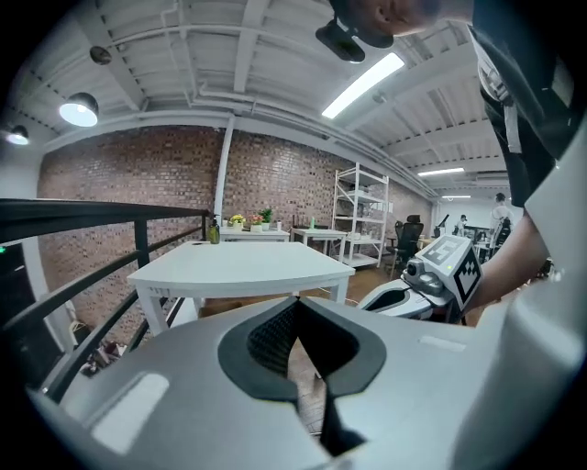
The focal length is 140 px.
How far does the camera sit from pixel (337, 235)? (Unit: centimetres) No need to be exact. Around 205 centimetres.
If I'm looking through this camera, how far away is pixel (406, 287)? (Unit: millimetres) Around 181 millimetres.
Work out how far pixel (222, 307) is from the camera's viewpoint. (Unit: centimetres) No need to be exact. Around 80 centimetres.
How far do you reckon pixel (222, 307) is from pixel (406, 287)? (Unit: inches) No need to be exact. Around 39 inches.
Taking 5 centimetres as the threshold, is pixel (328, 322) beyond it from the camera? Yes.
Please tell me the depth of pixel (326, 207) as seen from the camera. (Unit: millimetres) Around 2662 millimetres.
